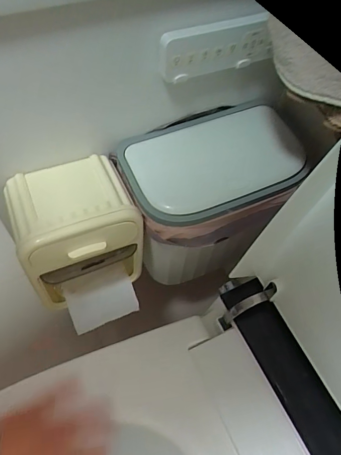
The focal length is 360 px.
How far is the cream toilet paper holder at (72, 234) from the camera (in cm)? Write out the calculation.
Opposite edges: (31, 172), (64, 307)
Real span ≈ 20.9 cm
Apparent span = √((64 − 31)² + (307 − 172)²) = 139 px
Depth = focal length × real span ÷ apparent span = 360 × 20.9 ÷ 139 = 54.1 cm
